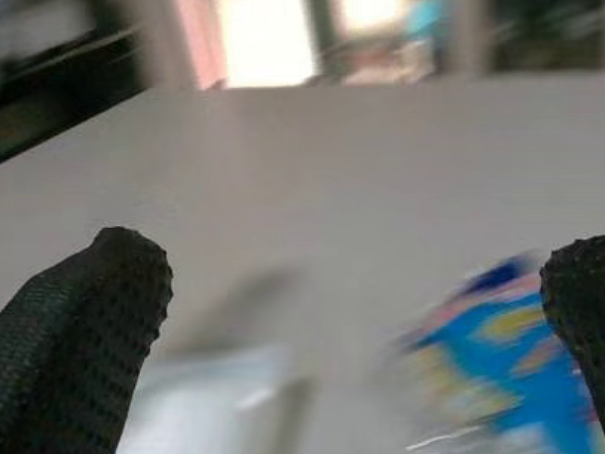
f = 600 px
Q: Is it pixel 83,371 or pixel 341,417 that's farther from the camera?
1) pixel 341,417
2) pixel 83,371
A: 1
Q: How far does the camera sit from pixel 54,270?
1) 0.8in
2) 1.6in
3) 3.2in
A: 3
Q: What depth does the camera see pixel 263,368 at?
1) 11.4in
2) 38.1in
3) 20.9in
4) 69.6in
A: 1
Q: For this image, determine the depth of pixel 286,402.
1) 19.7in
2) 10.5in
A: 2
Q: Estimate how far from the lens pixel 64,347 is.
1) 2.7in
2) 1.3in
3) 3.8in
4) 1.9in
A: 1
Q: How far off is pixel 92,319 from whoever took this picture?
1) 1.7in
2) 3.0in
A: 2
